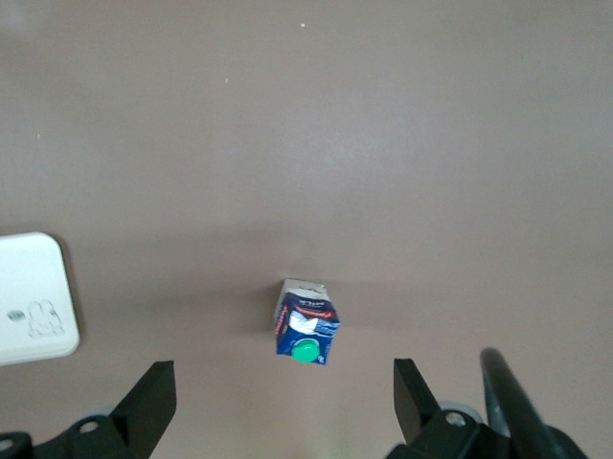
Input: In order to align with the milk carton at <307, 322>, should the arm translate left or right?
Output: right
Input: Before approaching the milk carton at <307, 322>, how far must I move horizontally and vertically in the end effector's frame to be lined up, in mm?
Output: right 12 millimetres, then down 85 millimetres
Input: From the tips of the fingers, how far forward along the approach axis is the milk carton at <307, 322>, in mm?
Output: about 279 millimetres
